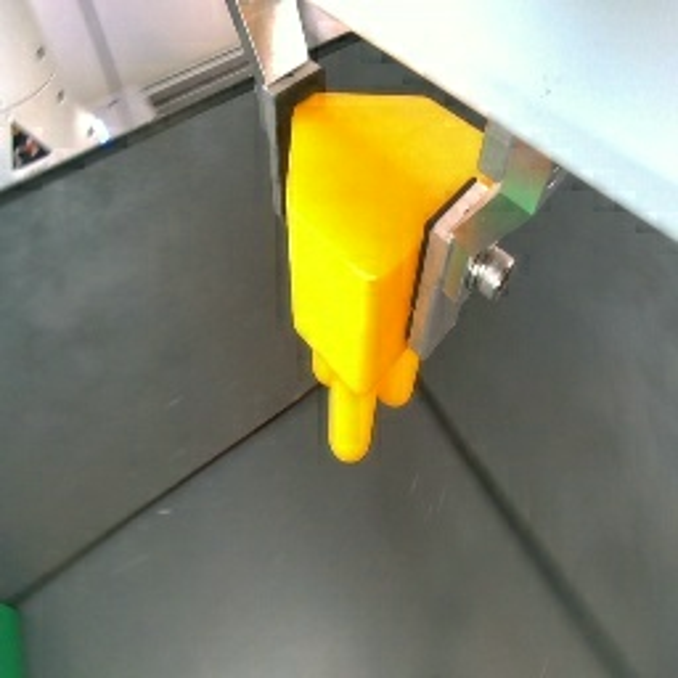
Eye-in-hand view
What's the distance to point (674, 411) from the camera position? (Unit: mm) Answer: 275 millimeters.
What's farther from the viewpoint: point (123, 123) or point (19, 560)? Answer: Point (123, 123).
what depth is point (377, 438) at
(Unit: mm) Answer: 380 millimeters.
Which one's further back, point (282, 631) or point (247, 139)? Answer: Point (247, 139).
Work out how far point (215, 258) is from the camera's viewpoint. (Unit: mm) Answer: 357 millimeters.
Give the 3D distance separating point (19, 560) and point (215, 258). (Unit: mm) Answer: 238 millimeters.
